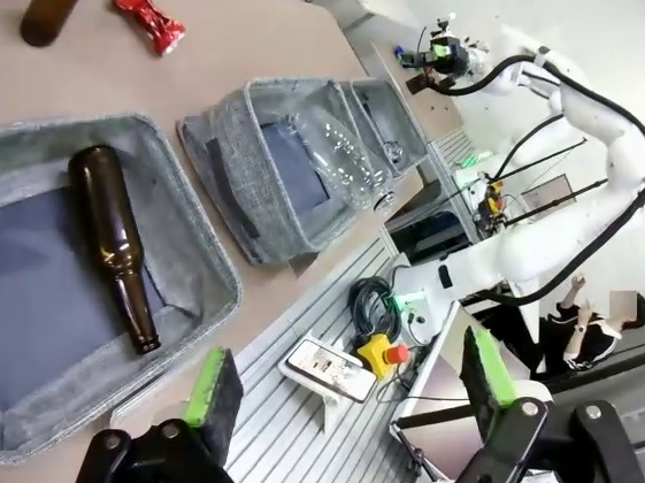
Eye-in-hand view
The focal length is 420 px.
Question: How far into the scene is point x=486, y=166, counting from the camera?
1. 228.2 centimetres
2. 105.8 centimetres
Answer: 1

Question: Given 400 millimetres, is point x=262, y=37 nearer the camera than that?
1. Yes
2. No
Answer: 2

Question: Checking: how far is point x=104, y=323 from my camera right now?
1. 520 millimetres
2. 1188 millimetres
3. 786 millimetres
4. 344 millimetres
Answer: 4

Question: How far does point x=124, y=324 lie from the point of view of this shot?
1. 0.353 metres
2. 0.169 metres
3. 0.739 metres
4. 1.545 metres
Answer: 1

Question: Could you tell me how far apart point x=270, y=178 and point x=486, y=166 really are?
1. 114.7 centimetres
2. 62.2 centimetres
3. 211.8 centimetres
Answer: 3

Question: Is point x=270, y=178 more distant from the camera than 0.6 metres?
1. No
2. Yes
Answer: 1

